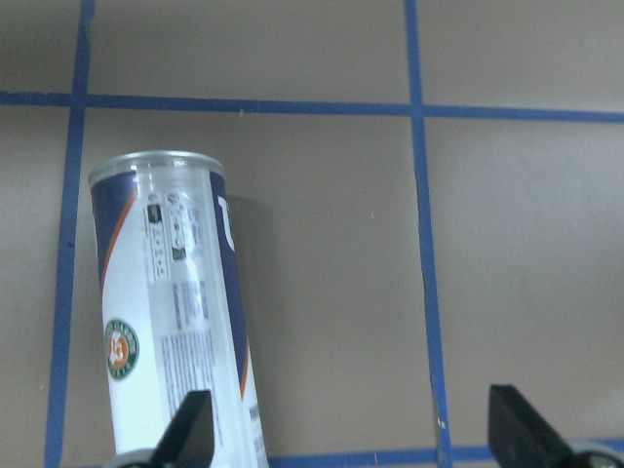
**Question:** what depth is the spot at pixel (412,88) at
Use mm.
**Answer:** 353 millimeters

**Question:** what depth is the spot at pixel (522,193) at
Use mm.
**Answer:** 348 millimeters

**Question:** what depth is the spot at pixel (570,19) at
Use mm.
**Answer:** 389 millimeters

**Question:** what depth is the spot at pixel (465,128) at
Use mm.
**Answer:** 353 millimeters

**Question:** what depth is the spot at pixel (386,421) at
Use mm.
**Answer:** 299 millimeters

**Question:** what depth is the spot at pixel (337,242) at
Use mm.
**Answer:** 319 millimeters

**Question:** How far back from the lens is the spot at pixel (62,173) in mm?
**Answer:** 301 millimeters

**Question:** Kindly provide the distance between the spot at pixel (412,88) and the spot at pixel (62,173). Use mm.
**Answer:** 260 millimeters

